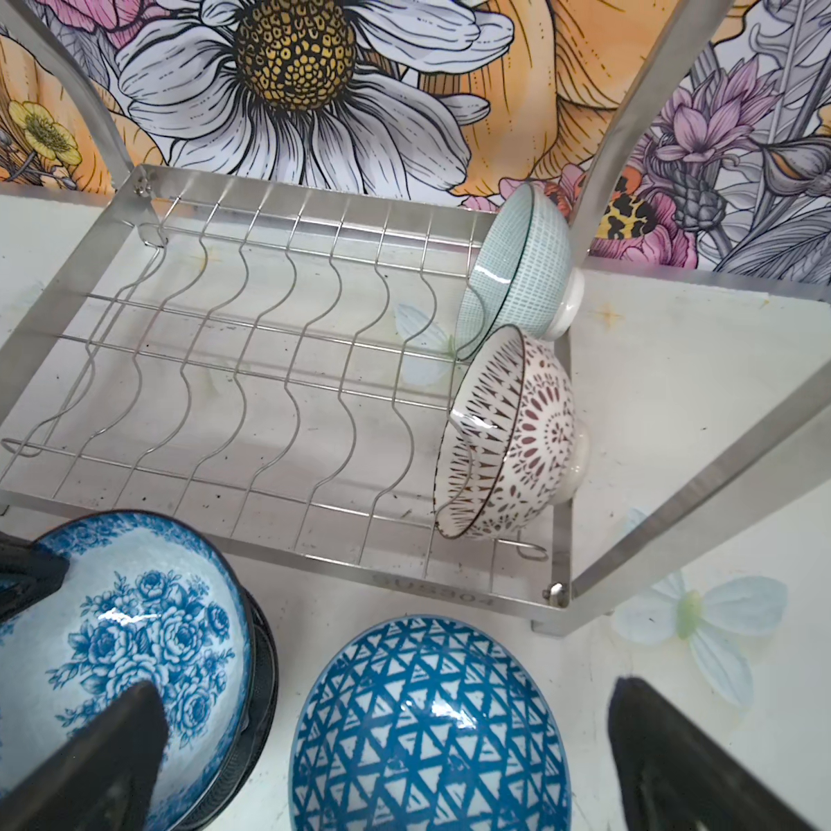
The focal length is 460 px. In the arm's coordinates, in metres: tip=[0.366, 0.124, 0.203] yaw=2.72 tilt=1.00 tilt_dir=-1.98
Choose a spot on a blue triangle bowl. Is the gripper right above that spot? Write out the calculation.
Blue triangle bowl: at (426, 726)
Spot straight below the gripper: (384, 721)
Error right in the picture ≈ 0.022 m
Error up in the picture ≈ -0.002 m
Picture right, in the arm's axes = (cos(yaw), sin(yaw)) = (cos(2.72), sin(2.72)) = (-0.912, 0.409)
Picture up, in the arm's axes = (-sin(yaw), cos(yaw)) = (-0.409, -0.912)
Move = error right × picture right + error up × picture up = 0.022 × (-0.912, 0.409) + (-0.002) × (-0.409, -0.912) = (-0.019, 0.011) m
Target = tip + move = (0.366, 0.124) + (-0.019, 0.011) = (0.347, 0.135) m
Distance to move = √((-0.019)² + 0.011²) = 0.022 m
Lined up (within 0.02 m)? 0.022 ≥ 0.02, so no
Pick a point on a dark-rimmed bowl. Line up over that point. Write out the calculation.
Dark-rimmed bowl: at (266, 669)
Spot straight below the gripper: (384, 721)
Error right in the picture ≈ -0.055 m
Error up in the picture ≈ 0.019 m
Picture right, in the arm's axes = (cos(yaw), sin(yaw)) = (cos(2.72), sin(2.72)) = (-0.912, 0.409)
Picture up, in the arm's axes = (-sin(yaw), cos(yaw)) = (-0.409, -0.912)
Move = error right × picture right + error up × picture up = -0.055 × (-0.912, 0.409) + 0.019 × (-0.409, -0.912) = (0.042, -0.040) m
Target = tip + move = (0.366, 0.124) + (0.042, -0.040) = (0.408, 0.084) m
Distance to move = √(0.042² + (-0.040)²) = 0.058 m
Lined up before the move (within 0.02 m)? 0.058 ≥ 0.02, so no
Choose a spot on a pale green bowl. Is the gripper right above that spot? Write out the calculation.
Pale green bowl: at (520, 265)
Spot straight below the gripper: (384, 721)
Error right in the picture ≈ 0.078 m
Error up in the picture ≈ 0.209 m
Picture right, in the arm's axes = (cos(yaw), sin(yaw)) = (cos(2.72), sin(2.72)) = (-0.912, 0.409)
Picture up, in the arm's axes = (-sin(yaw), cos(yaw)) = (-0.409, -0.912)
Move = error right × picture right + error up × picture up = 0.078 × (-0.912, 0.409) + 0.209 × (-0.409, -0.912) = (-0.157, -0.159) m
Target = tip + move = (0.366, 0.124) + (-0.157, -0.159) = (0.209, -0.035) m
Distance to move = √((-0.157)² + (-0.159)²) = 0.223 m
Lined up (within 0.02 m)? 0.223 ≥ 0.02, so no
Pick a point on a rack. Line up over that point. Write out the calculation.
Rack: at (30, 361)
Spot straight below the gripper: (384, 721)
Error right in the picture ≈ -0.246 m
Error up in the picture ≈ 0.203 m
Picture right, in the arm's axes = (cos(yaw), sin(yaw)) = (cos(2.72), sin(2.72)) = (-0.912, 0.409)
Picture up, in the arm's axes = (-sin(yaw), cos(yaw)) = (-0.409, -0.912)
Move = error right × picture right + error up × picture up = -0.246 × (-0.912, 0.409) + 0.203 × (-0.409, -0.912) = (0.141, -0.286) m
Target = tip + move = (0.366, 0.124) + (0.141, -0.286) = (0.507, -0.162) m
Distance to move = √(0.141² + (-0.286)²) = 0.319 m
Lined up before the move (within 0.02 m)? 0.319 ≥ 0.02, so no
